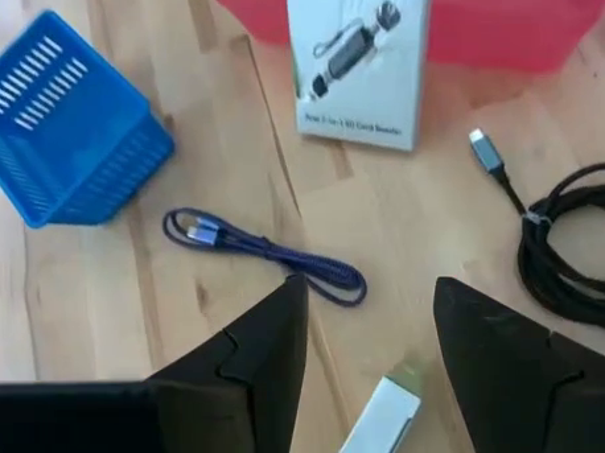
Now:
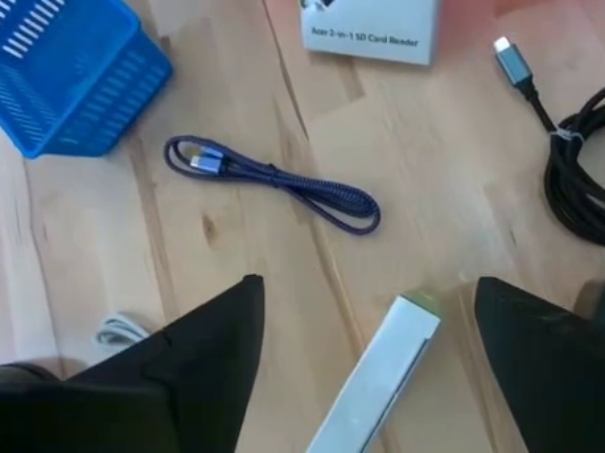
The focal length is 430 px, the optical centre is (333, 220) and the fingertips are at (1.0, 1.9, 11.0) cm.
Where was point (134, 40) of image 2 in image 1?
[143, 121]
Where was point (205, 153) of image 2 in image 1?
[201, 225]
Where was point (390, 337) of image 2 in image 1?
[376, 415]
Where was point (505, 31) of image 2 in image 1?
[479, 123]
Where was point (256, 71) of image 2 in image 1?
[253, 150]
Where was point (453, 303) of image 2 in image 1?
[435, 376]
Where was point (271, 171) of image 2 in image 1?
[264, 243]
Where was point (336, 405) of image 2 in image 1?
out of view
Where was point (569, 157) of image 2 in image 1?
[539, 239]
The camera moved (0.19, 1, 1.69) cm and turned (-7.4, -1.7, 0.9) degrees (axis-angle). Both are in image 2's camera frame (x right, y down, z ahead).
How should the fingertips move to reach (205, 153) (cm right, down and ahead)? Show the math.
In image 1: (201, 225)
Lens distortion: small
Corrected for the turn = (201, 225) rotated by (7.4, 1.7, -0.9) degrees = (214, 171)
Parallax in y = 171 - 153 = 18 px
Pixels from centre = 171 - 220 = -49 px
Depth = (focal length · move down - pixels from centre · move ahead) / parallax = (430 · 1 - (-49) · 1.69) / 18 = (430 - (-82.81)) / 18 = 512.81 / 18 = 28.5 cm
Right of the camera = (x - centre x) · depth / focal length = (205 - 333) · 28.5 / 430 = -8.5 cm
Down from the camera = (y - centre y) · depth / focal length = (153 - 220) · 28.5 / 430 = -4.4 cm
From the fingertips = (right, down, depth) - fingertips = (-8.5, -4.4, 28.5) - (1.0, 1.9, 11.0) = (-9.5, -6.3, 17.5) cm
Would closing now pinch that exact spot? no
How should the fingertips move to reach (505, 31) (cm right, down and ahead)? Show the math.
In image 1: (479, 123)
Lens distortion: small, but the parallax is too slight for a reliable depth
Depth ≈ 25.0 cm
Right of the camera = (x - centre x) · depth / focal length = (505 - 333) · 25.0 / 430 = 10.0 cm
Down from the camera = (y - centre y) · depth / focal length = (31 - 220) · 25.0 / 430 = -11.0 cm
From the fingertips = (right, down, depth) - fingertips = (10.0, -11.0, 25.0) - (1.0, 1.9, 11.0) = (9.0, -12.9, 14.0) cm
Would closing now pinch that exact spot? no
